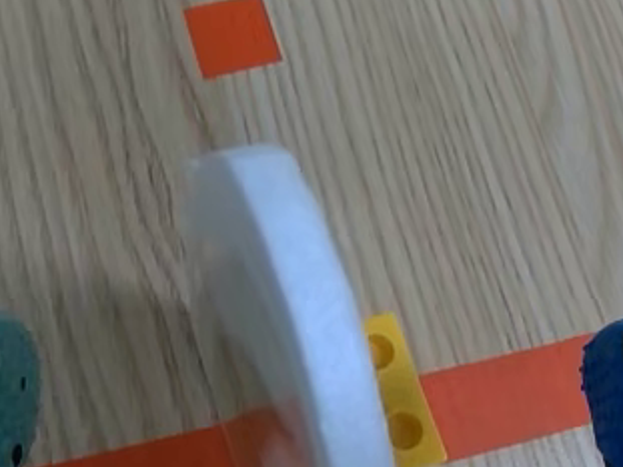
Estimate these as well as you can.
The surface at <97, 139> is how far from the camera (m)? Approximately 0.19 m
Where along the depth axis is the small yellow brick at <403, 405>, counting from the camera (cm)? Approximately 15 cm
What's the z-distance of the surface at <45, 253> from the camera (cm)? Approximately 18 cm
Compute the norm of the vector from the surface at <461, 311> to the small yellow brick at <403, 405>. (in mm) Approximately 40 mm
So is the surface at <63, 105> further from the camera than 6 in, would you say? Yes
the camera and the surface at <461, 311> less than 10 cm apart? No
